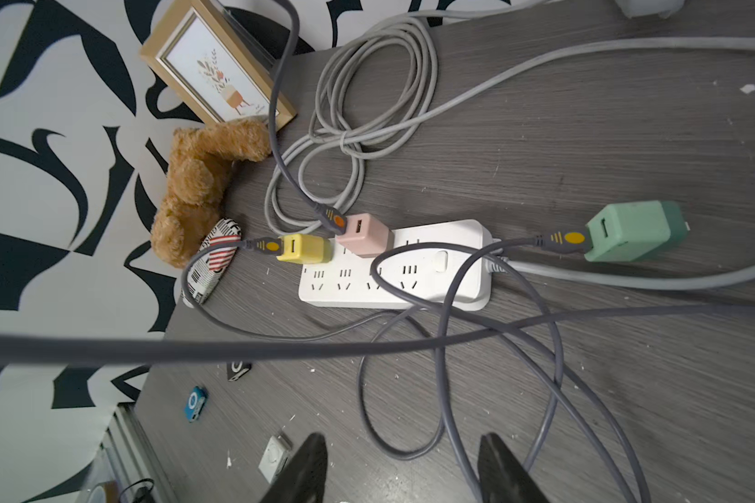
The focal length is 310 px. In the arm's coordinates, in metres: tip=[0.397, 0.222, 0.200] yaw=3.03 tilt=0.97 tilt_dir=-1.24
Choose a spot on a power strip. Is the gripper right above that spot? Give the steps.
Power strip: at (337, 283)
Going straight down, the gripper lands at: (532, 421)
Gap right in the image ≈ -0.184 m
Gap up in the image ≈ 0.127 m
Image right, in the arm's axes = (cos(yaw), sin(yaw)) = (cos(3.03), sin(3.03)) = (-0.994, 0.111)
Image up, in the arm's axes = (-sin(yaw), cos(yaw)) = (-0.111, -0.994)
Move = gap right × image right + gap up × image up = -0.184 × (-0.994, 0.111) + 0.127 × (-0.111, -0.994) = (0.169, -0.147) m
New position = tip + move = (0.397, 0.222) + (0.169, -0.147) = (0.566, 0.075) m
Distance to move = √(0.169² + (-0.147)²) = 0.224 m
Lined up (within 0.02 m)? 0.224 ≥ 0.02, so no
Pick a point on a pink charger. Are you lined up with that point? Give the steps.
Pink charger: at (364, 239)
Going straight down, the gripper lands at: (532, 421)
Gap right in the image ≈ -0.112 m
Gap up in the image ≈ 0.141 m
Image right, in the arm's axes = (cos(yaw), sin(yaw)) = (cos(3.03), sin(3.03)) = (-0.994, 0.111)
Image up, in the arm's axes = (-sin(yaw), cos(yaw)) = (-0.111, -0.994)
Move = gap right × image right + gap up × image up = -0.112 × (-0.994, 0.111) + 0.141 × (-0.111, -0.994) = (0.096, -0.153) m
New position = tip + move = (0.397, 0.222) + (0.096, -0.153) = (0.493, 0.069) m
Distance to move = √(0.096² + (-0.153)²) = 0.181 m
Lined up (within 0.02 m)? 0.181 ≥ 0.02, so no
